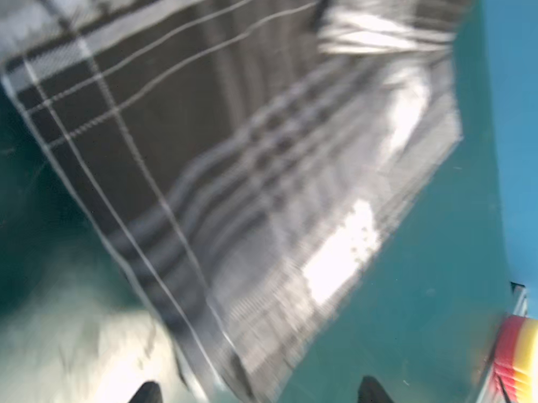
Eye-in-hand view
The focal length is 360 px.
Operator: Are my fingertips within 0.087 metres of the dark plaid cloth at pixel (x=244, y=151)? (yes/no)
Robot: Yes
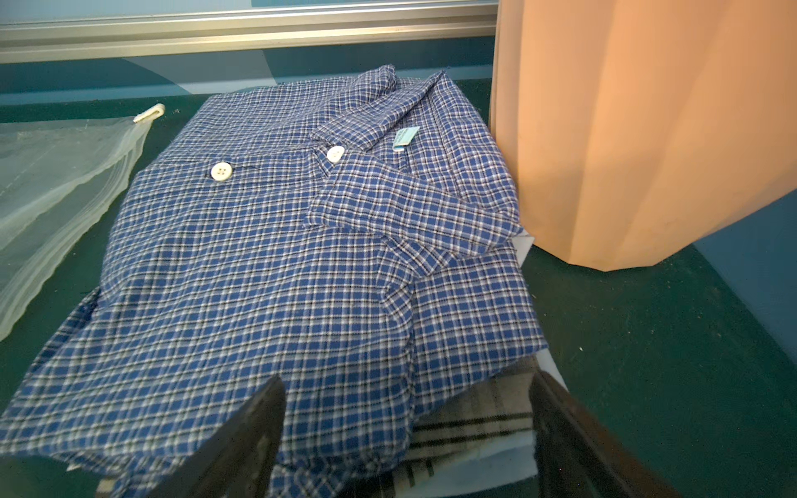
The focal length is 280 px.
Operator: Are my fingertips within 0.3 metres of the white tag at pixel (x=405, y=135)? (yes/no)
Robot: Yes
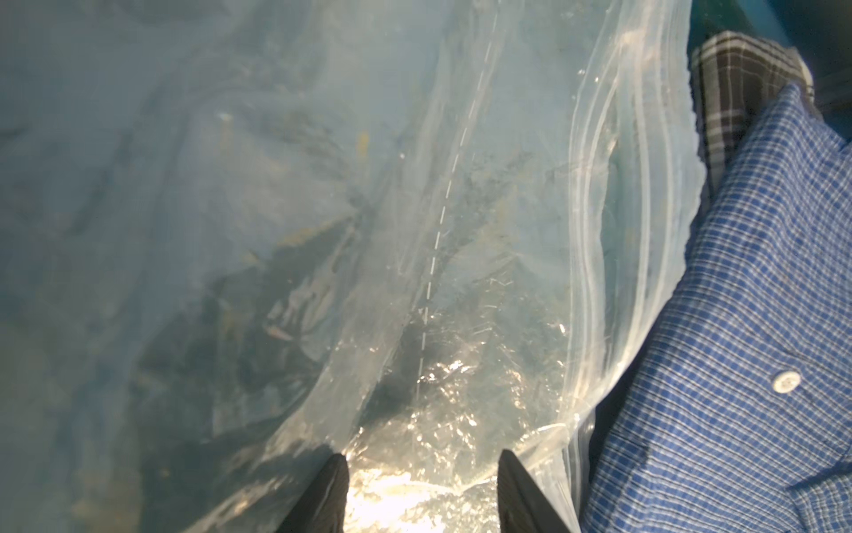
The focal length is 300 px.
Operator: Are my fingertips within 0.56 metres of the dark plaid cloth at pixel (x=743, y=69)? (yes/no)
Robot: Yes
